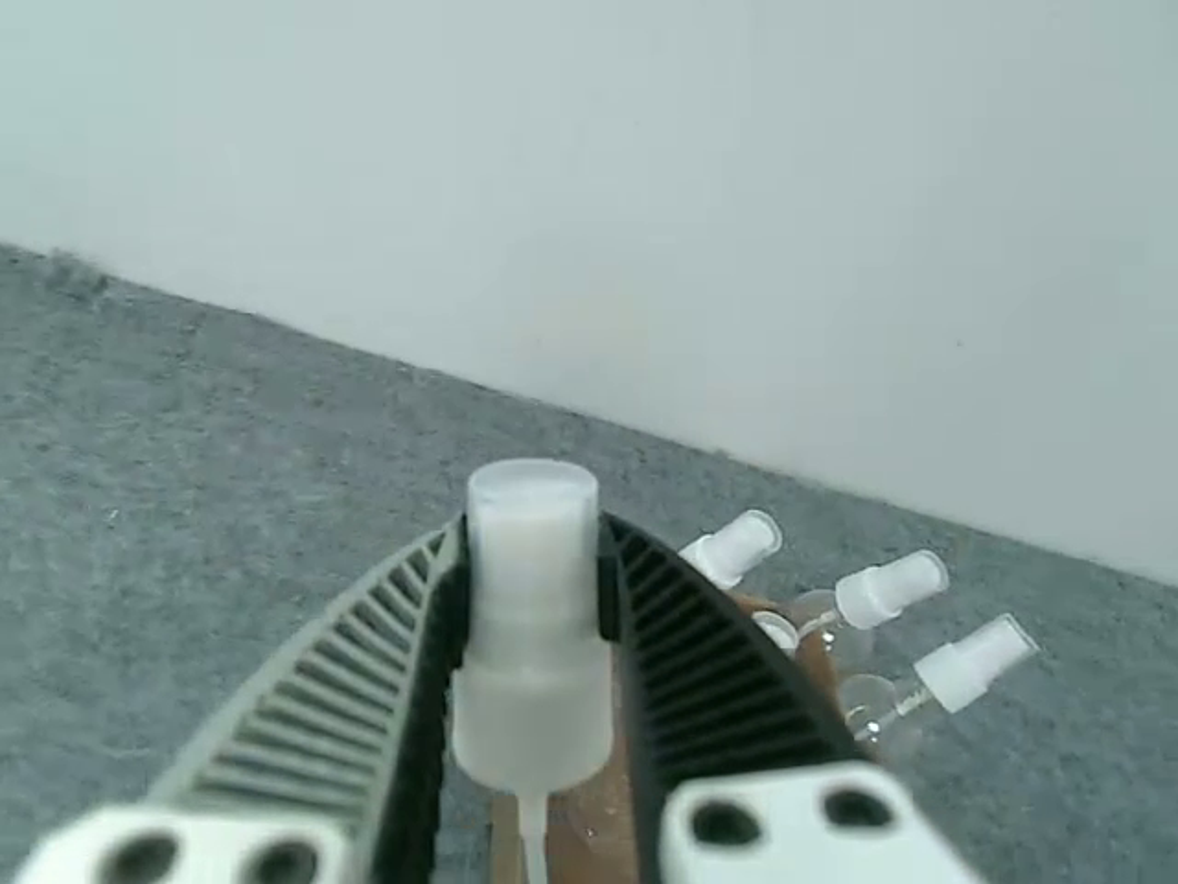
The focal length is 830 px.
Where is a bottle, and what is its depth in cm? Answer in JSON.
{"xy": [869, 597], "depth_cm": 33.2}
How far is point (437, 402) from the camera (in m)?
0.498
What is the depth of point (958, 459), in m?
0.549
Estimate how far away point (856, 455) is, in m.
0.543
